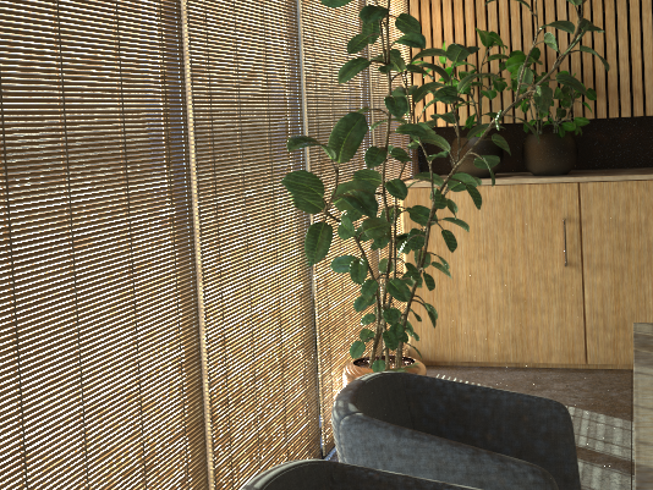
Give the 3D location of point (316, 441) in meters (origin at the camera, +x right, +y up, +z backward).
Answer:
(-0.05, -0.96, -5.41)

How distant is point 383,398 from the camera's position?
11.0 feet

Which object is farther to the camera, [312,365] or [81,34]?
[312,365]

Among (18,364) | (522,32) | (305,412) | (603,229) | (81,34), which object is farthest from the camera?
(522,32)

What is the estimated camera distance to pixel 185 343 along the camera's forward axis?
12.6 feet

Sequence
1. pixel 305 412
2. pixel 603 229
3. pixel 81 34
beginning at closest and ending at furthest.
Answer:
pixel 81 34 → pixel 305 412 → pixel 603 229

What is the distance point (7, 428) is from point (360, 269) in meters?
2.79

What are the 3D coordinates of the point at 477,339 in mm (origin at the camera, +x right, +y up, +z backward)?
(1017, -633, -7495)

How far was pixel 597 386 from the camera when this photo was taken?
6875mm

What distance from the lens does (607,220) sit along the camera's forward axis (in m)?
7.17

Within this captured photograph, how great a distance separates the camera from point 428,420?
3447 mm

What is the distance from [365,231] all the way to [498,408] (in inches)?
79.9

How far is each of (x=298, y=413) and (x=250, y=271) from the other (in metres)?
0.94

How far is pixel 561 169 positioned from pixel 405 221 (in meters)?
1.10

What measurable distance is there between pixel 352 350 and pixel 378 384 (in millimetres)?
2323

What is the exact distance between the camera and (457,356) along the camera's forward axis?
7543 millimetres

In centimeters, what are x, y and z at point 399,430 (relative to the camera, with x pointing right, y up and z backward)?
(19, -49, -291)

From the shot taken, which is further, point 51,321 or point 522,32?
point 522,32

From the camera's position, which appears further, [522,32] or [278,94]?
[522,32]

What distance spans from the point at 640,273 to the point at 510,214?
0.89 m

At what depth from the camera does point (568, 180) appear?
283 inches

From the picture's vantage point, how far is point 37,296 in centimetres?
287

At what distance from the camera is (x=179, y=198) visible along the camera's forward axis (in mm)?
3807
